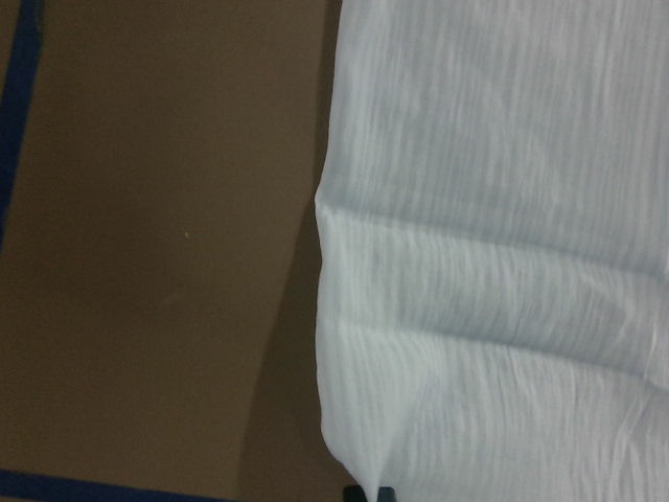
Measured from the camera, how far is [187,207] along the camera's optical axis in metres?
0.175

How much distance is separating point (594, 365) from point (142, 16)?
0.220 meters

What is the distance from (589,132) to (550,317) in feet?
0.253

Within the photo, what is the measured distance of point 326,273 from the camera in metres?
0.181

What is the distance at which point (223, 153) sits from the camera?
177mm

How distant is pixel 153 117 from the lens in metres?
0.174

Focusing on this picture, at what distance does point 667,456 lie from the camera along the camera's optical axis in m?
0.204

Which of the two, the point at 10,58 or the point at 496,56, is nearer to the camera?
the point at 10,58

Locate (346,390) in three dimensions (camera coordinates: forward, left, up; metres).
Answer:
(0.167, -0.004, -0.047)

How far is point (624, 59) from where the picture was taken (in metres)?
0.199

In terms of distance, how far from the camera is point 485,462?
192 millimetres

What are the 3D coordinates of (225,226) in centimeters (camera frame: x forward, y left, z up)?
(17.7, 4.0, 1.0)

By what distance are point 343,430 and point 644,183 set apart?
15.8 centimetres

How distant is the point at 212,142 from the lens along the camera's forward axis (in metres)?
0.177

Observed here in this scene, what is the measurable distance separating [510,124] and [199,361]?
5.93 inches

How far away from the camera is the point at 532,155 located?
195 mm

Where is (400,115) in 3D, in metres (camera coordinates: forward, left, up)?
(0.187, -0.025, 0.053)

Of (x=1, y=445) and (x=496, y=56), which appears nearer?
(x=1, y=445)

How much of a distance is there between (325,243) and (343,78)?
0.203 ft

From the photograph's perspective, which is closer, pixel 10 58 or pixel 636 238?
pixel 10 58

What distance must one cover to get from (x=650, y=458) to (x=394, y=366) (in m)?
0.124
